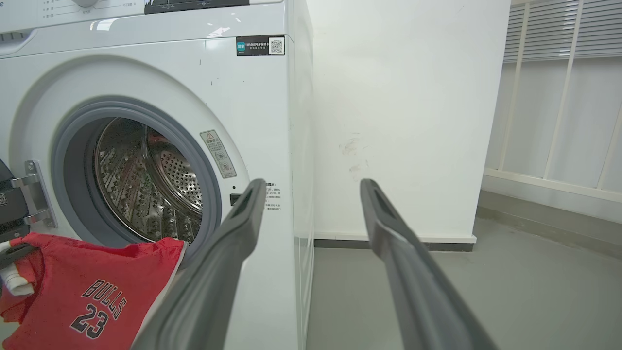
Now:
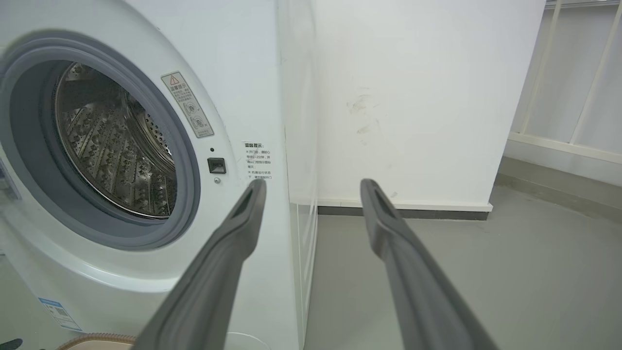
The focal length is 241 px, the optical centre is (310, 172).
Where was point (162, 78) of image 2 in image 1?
[200, 134]
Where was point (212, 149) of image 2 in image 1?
[234, 187]
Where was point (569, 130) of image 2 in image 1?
[542, 167]
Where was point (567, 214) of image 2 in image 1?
[547, 244]
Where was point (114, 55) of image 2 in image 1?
[164, 116]
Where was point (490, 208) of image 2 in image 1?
[474, 239]
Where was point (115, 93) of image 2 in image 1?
[138, 136]
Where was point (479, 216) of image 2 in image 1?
[465, 247]
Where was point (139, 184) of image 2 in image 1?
[152, 217]
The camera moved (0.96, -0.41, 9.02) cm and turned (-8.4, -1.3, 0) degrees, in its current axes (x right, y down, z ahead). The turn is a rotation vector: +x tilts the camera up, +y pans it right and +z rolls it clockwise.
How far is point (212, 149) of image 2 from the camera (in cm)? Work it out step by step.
In image 1: (234, 187)
Lens distortion: small
With the camera's turn undone = (234, 187) rotated by (8.4, 1.3, 0) degrees = (240, 152)
Parallax in x = 240 - 212 = 28 px
Pixels from centre = 240 - 310 = -70 px
Depth = (focal length * move right - pixels from centre * move ahead) / parallax = (241 * 0.96 - (-70) * 9.02) / 28 = (231.36 - (-631.4)) / 28 = 862.76 / 28 = 30.8 cm
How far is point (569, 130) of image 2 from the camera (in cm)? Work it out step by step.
In image 1: (542, 167)
Lens distortion: too large to triangulate
Depth by eye: about 110.3 cm
